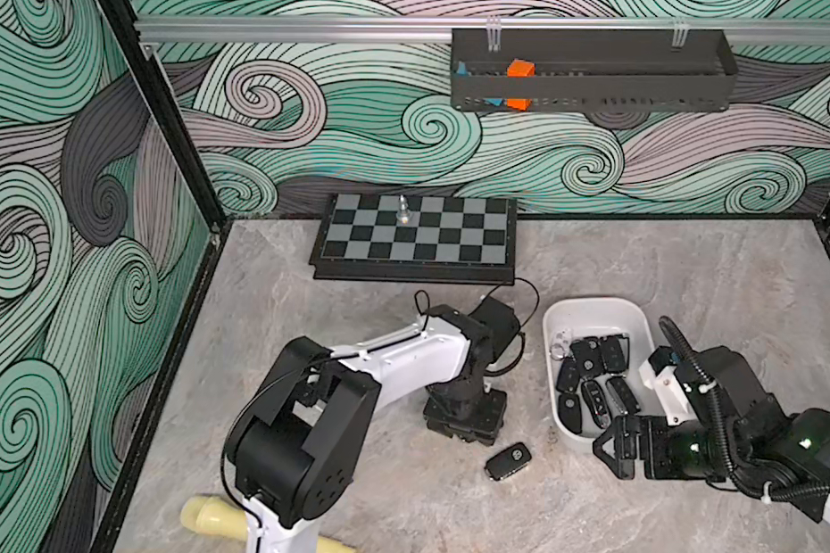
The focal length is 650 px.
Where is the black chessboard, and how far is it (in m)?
(361, 237), 1.168 m
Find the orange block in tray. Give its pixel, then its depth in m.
(517, 68), 0.880 m
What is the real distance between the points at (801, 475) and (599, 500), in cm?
40.6
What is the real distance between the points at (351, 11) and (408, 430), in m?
0.627
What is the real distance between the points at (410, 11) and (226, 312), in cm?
57.8
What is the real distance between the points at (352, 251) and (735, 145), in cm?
70.6
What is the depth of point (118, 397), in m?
0.968
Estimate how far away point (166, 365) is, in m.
1.090
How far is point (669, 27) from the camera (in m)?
0.955
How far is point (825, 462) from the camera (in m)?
0.528
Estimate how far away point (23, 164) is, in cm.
77.4
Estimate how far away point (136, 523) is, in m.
0.866
